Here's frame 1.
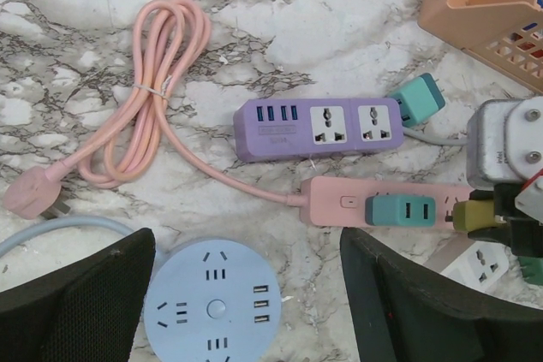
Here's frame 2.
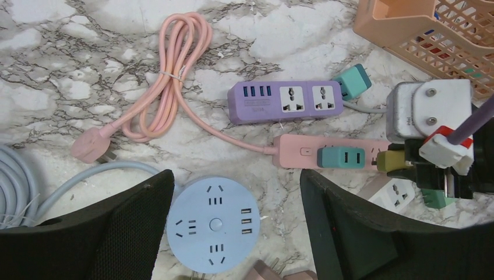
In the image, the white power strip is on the right.
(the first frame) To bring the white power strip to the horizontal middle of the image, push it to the left.
